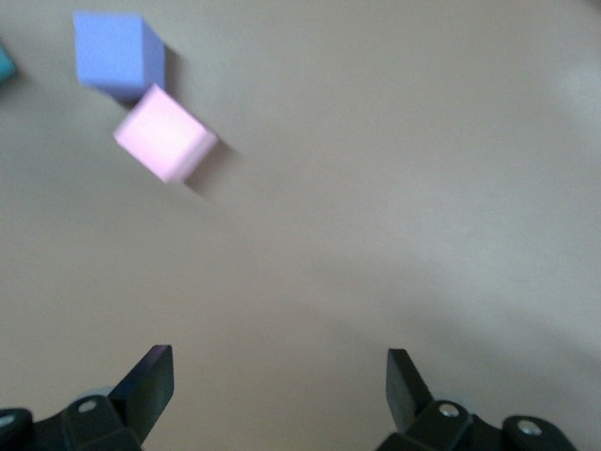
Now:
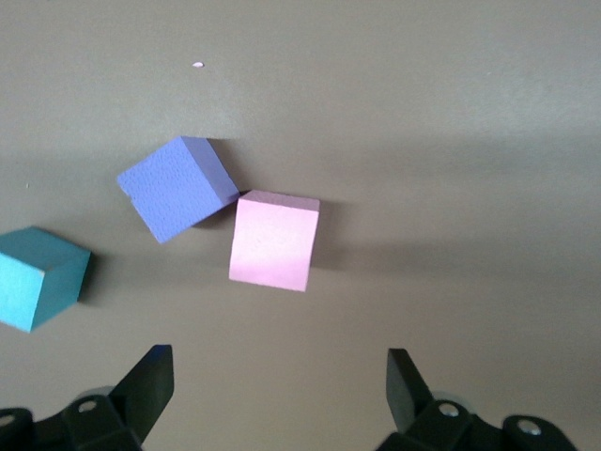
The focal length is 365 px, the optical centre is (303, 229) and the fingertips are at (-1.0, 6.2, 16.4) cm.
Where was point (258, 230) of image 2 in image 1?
[154, 115]
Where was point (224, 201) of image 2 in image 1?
[145, 84]
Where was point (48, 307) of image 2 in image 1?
out of view
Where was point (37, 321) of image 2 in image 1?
out of view
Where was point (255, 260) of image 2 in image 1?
[138, 133]
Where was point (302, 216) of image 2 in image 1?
[192, 125]
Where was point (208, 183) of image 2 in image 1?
[141, 64]
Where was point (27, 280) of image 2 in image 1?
out of view
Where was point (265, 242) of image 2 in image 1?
[154, 125]
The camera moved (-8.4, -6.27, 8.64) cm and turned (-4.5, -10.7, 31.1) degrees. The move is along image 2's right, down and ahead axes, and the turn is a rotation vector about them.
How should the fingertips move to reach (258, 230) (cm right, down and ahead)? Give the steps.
Same point in image 1: (154, 115)
Lens distortion: small
Without the rotation = (154, 115) rotated by (4.5, 10.7, -31.1) degrees = (182, 165)
Shift in x = 182 - 258 = -76 px
Pixels from centre = 182 - 303 = -121 px
Depth = (focal length * move right - pixels from centre * move ahead) / shift = (365 * (-8.4) - (-121) * 8.64) / (-76) = (-3066 - (-1045.44)) / (-76) = -2020.56 / (-76) = 26.6 cm
Right of the camera = (x - centre x) * depth / focal length = (258 - 303) * 26.6 / 365 = -3.3 cm
Down from the camera = (y - centre y) * depth / focal length = (230 - 229) * 26.6 / 365 = 0.1 cm
From the fingertips = (right, down, depth) - fingertips = (-3.3, 0.1, 26.6) - (-1.0, 6.2, 16.4) = (-2.3, -6.1, 10.2) cm
Between the fingers? no
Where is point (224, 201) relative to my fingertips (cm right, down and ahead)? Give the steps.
Same point in image 1: (145, 84)
Lens distortion: small
Without the rotation = (145, 84) rotated by (4.5, 10.7, -31.1) degrees = (160, 145)
Shift in x = 160 - 224 = -64 px
Pixels from centre = 160 - 303 = -143 px
Depth = (focal length * move right - pixels from centre * move ahead) / shift = (365 * (-8.4) - (-143) * 8.64) / (-64) = (-3066 - (-1235.52)) / (-64) = -1830.48 / (-64) = 28.6 cm
Right of the camera = (x - centre x) * depth / focal length = (224 - 303) * 28.6 / 365 = -6.2 cm
Down from the camera = (y - centre y) * depth / focal length = (201 - 229) * 28.6 / 365 = -2.2 cm
From the fingertips = (right, down, depth) - fingertips = (-6.2, -2.2, 28.6) - (-1.0, 6.2, 16.4) = (-5.2, -8.4, 12.2) cm
Between the fingers? no
